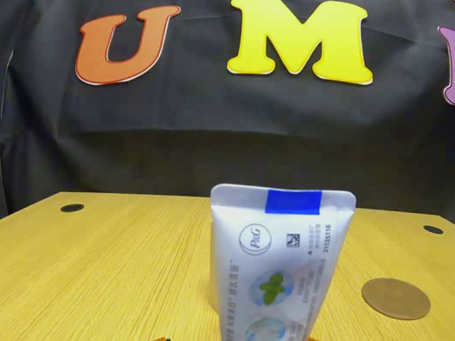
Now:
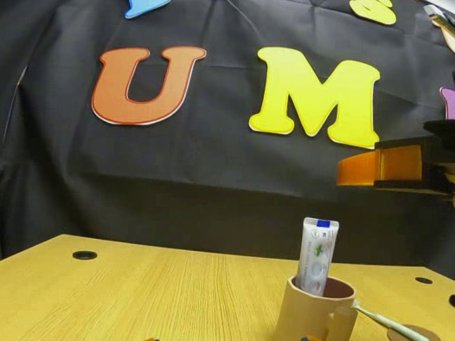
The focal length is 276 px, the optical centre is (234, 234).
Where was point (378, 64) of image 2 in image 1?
[365, 4]
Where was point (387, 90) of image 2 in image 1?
[379, 28]
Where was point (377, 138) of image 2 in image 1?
[370, 73]
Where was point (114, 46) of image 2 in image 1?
[92, 17]
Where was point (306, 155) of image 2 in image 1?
[291, 92]
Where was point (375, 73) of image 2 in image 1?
[362, 12]
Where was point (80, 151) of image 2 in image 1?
[68, 114]
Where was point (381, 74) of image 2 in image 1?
[369, 13]
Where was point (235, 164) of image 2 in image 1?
[216, 108]
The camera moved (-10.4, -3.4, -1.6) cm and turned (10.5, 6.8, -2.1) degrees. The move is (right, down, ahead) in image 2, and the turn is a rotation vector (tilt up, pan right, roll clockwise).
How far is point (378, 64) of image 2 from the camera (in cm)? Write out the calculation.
In image 1: (365, 4)
Lens distortion: too large to triangulate
Depth ≈ 56.9 cm
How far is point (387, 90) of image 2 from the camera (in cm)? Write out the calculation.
In image 1: (379, 28)
Lens distortion: too large to triangulate
Depth ≈ 58.1 cm
